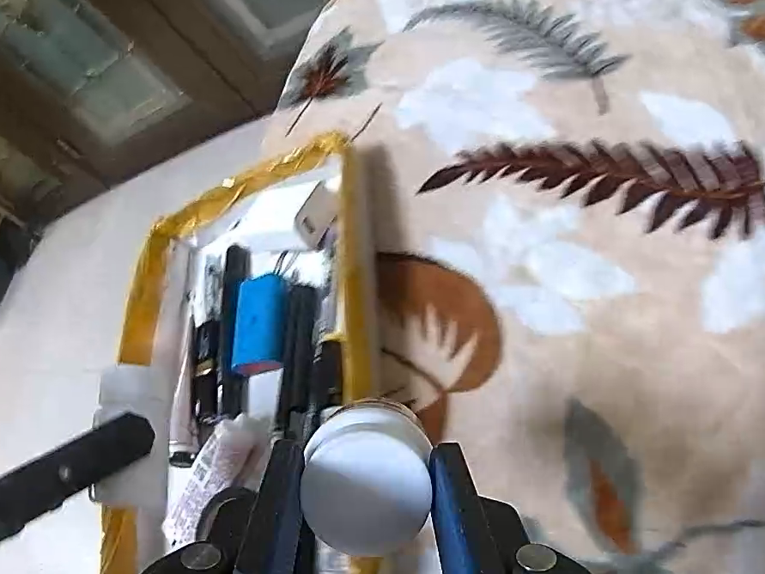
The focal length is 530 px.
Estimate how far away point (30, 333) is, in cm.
187.0
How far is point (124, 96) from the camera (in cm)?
143.5
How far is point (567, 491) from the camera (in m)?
0.211
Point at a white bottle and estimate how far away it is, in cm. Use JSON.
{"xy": [367, 490], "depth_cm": 11.0}
